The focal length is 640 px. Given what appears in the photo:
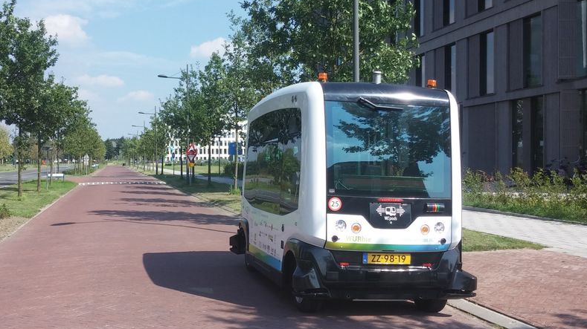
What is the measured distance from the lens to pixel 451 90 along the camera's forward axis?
35.9 m

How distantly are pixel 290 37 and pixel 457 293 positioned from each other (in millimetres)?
11986

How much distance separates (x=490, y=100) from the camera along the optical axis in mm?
32114

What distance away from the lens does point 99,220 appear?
17.4 m

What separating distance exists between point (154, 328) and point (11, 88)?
15.1 metres

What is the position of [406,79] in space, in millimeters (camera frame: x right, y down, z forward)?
(3209, -2415, 18400)

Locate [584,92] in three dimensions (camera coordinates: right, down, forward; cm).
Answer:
(1207, -300, 2731)

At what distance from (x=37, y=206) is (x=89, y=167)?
56694 mm

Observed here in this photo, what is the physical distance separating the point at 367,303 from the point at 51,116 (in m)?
20.2

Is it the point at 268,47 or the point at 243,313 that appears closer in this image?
the point at 243,313

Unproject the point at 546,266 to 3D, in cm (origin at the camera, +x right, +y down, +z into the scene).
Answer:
(387, 158, 1005)

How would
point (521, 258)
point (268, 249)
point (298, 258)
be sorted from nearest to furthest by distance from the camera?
point (298, 258), point (268, 249), point (521, 258)

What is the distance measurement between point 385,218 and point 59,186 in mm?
33408

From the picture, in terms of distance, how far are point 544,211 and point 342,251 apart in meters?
12.3

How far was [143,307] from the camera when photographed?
706cm

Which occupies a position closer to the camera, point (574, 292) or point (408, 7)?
point (574, 292)

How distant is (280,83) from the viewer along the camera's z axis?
21122 mm

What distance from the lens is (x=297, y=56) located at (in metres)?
17.8

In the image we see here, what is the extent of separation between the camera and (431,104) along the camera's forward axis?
284 inches

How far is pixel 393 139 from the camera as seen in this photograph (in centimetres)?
696

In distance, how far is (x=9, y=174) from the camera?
6166 cm

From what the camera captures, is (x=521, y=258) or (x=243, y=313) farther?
(x=521, y=258)

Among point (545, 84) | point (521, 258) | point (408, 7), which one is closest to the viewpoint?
point (521, 258)
